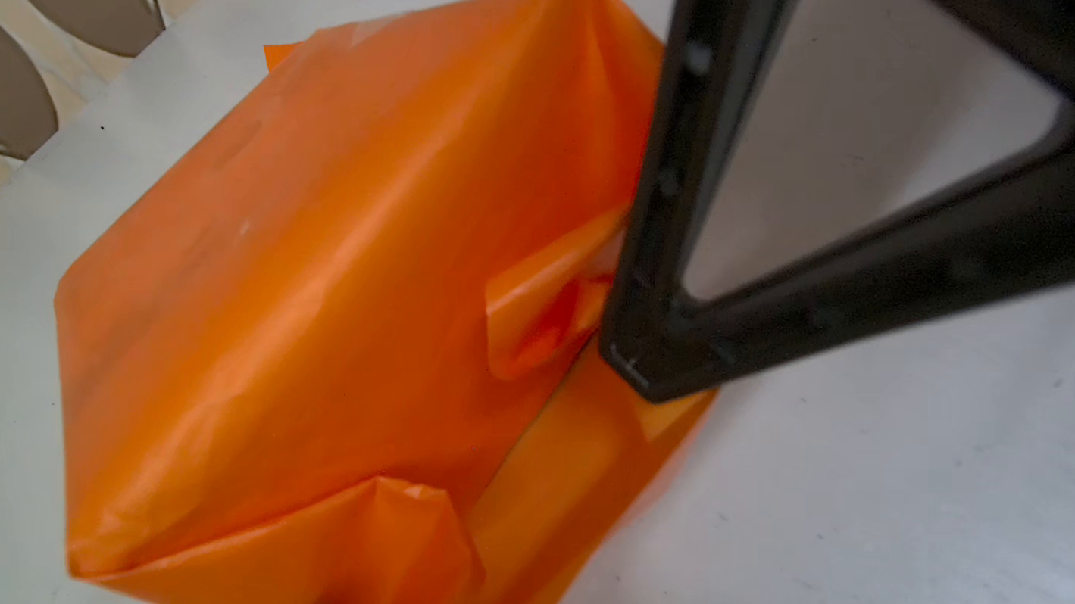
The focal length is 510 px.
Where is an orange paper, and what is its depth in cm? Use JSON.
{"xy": [352, 453], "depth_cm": 10.2}
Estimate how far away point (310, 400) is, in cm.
9.3
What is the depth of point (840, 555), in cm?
12.8
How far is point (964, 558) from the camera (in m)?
0.12
